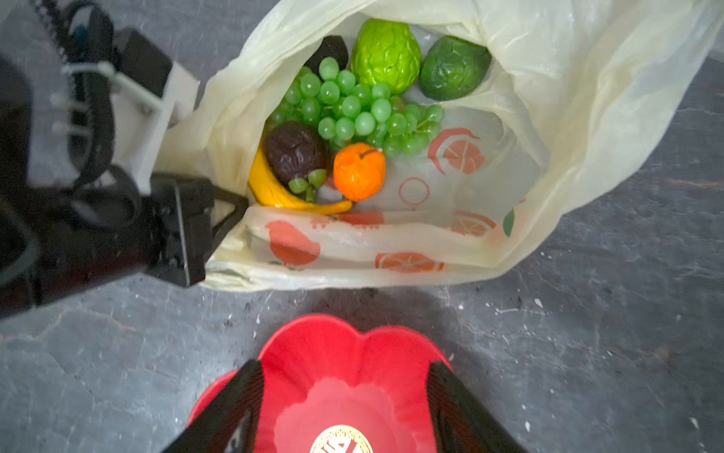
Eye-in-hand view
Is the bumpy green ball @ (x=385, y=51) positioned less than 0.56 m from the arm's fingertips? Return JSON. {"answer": true}
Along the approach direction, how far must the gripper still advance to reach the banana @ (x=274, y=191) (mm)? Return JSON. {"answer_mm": 175}
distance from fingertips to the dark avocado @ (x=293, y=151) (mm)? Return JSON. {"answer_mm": 193}
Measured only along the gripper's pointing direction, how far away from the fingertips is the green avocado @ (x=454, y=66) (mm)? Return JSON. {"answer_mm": 232}
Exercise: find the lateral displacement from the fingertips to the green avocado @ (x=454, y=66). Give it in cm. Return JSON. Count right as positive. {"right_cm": 11.2}
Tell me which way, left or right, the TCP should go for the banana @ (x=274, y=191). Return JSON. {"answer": "left"}
